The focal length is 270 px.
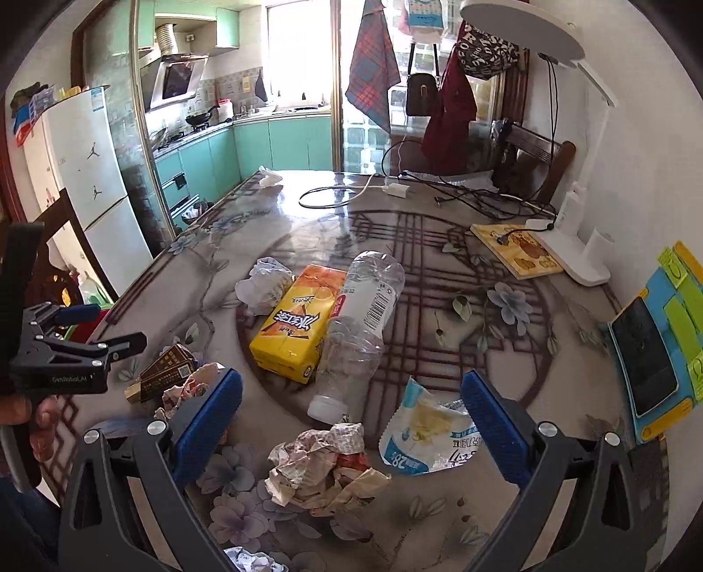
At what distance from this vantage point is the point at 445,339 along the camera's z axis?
0.289 meters

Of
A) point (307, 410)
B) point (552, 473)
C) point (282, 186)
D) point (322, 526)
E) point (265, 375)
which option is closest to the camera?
point (552, 473)

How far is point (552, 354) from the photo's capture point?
26.2 centimetres

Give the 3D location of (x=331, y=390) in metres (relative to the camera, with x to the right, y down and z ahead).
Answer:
(-0.018, 0.077, 0.212)

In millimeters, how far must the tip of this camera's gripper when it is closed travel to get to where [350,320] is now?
107

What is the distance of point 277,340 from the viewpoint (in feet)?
0.790

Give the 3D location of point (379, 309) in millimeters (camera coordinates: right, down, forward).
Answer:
(25, 12, 245)

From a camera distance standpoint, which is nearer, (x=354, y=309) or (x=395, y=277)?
(x=354, y=309)

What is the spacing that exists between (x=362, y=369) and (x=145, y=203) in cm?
209.0

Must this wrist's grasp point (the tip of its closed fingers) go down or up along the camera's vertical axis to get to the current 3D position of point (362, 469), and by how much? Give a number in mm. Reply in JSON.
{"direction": "down", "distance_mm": 80}

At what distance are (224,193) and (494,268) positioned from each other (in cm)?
277.8

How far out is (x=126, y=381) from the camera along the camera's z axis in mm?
233

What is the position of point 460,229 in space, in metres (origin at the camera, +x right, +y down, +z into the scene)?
(0.200, -0.124, 0.463)

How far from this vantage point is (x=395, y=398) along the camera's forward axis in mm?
240

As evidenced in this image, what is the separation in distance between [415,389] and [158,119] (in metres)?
3.062

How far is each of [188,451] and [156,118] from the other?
9.964 feet

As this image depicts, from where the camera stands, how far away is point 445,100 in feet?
2.440

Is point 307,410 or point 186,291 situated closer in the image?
point 307,410

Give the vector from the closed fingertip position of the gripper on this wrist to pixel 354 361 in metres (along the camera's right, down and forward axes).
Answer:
(0.000, 0.018, 0.094)

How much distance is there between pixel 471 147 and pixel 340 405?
3.850ft

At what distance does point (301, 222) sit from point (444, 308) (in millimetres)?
301

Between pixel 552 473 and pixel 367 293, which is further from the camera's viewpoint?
pixel 367 293

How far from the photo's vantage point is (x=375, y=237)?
0.439 m

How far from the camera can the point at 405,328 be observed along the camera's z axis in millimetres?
301

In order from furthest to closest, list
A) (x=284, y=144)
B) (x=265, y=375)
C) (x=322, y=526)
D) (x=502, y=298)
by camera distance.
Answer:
(x=284, y=144)
(x=502, y=298)
(x=265, y=375)
(x=322, y=526)

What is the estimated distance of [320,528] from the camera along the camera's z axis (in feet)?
0.499

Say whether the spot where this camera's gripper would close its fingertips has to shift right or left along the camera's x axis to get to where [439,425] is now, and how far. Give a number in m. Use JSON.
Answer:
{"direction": "right", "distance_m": 0.073}
